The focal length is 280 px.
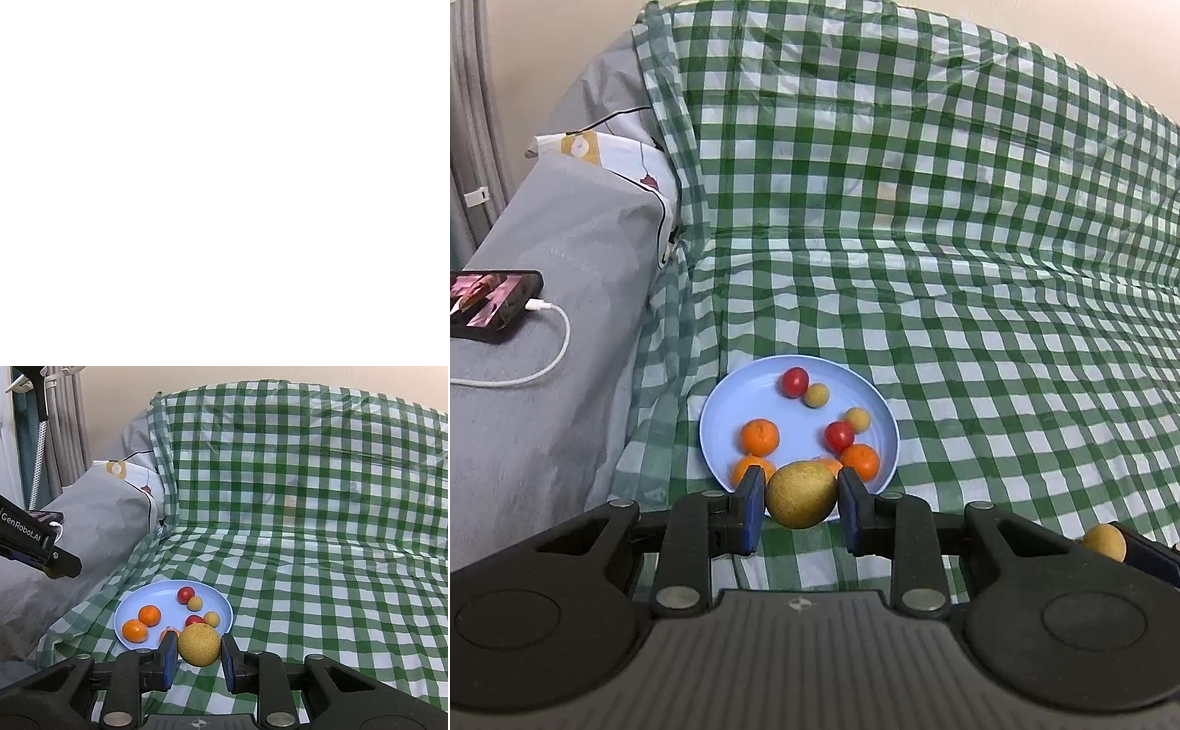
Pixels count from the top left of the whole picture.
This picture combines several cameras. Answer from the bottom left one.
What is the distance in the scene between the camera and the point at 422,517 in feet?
2.08

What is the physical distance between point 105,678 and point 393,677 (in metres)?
0.41

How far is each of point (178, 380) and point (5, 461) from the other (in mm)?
775

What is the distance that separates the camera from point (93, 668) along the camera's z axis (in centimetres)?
8.0

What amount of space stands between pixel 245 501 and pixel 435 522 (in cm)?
56.5

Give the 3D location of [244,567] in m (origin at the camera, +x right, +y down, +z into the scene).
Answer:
(0.044, 0.042, 0.595)

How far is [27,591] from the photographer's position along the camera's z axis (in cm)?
34.0

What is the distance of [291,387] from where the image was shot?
0.66m

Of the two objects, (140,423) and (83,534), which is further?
(140,423)

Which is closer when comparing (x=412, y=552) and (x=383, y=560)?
(x=383, y=560)

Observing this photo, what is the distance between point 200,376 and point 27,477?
73.0cm

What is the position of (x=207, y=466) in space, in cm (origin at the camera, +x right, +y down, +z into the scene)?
(-4.4, -22.4, 74.3)

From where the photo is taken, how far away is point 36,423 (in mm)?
711

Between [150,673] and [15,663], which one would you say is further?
[15,663]

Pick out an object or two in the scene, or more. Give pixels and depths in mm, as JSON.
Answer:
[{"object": "plate", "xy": [132, 603], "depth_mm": 461}, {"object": "yellow-brown round fruit", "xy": [199, 644], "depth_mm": 125}]

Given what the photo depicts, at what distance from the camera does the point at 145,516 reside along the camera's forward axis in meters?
0.68

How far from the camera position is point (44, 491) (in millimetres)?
826

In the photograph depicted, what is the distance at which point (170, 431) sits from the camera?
739mm
